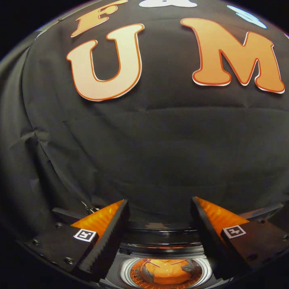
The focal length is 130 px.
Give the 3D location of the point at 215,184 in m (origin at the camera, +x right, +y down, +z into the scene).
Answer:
(0.309, 0.204, 0.494)

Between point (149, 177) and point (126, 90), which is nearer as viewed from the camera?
point (126, 90)

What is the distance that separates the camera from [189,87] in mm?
342

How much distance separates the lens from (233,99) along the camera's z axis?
0.32m

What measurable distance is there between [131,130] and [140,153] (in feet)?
0.36

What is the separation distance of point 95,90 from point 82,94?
6.8 cm

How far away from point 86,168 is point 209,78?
26.73 inches

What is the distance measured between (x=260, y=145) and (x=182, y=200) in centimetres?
47.2

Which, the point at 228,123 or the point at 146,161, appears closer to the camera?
the point at 228,123

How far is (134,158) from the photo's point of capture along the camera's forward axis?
52.2cm

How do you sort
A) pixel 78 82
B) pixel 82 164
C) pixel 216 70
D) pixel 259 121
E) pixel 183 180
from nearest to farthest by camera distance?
pixel 216 70 < pixel 259 121 < pixel 78 82 < pixel 183 180 < pixel 82 164

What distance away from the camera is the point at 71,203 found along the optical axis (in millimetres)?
602

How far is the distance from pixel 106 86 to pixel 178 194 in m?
0.61

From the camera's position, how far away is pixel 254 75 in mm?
246

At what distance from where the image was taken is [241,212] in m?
0.56

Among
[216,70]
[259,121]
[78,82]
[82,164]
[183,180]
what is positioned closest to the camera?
[216,70]

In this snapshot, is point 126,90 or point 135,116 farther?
point 135,116

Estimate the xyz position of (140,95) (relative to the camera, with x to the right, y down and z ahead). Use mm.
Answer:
(-14, -177, 391)

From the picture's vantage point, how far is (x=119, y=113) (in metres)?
0.44

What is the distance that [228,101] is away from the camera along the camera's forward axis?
328mm

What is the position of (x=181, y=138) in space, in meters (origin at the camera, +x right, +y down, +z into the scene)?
(0.124, -0.023, 0.432)

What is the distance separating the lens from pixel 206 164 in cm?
45.5

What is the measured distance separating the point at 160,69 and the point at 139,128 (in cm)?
23.7
